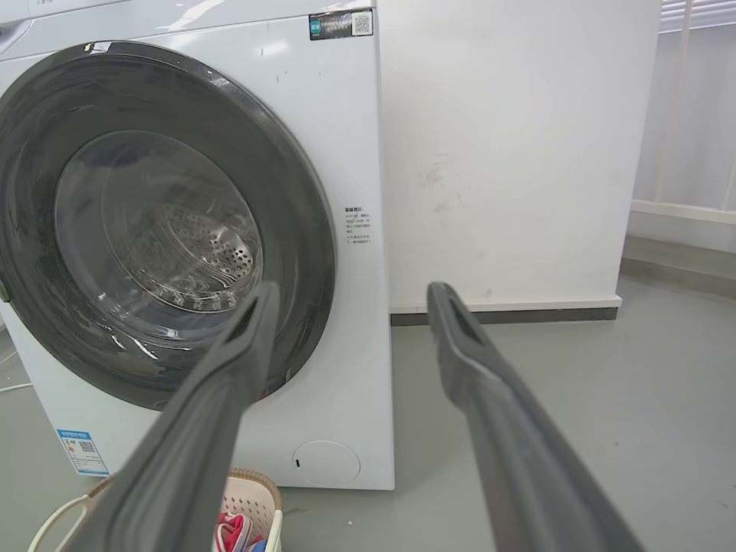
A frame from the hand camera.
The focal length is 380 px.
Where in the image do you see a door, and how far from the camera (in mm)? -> [12, 154], 429 millimeters
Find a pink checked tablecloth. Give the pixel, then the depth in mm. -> Pink checked tablecloth not found
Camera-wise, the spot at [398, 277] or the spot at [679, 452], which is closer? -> spot at [679, 452]
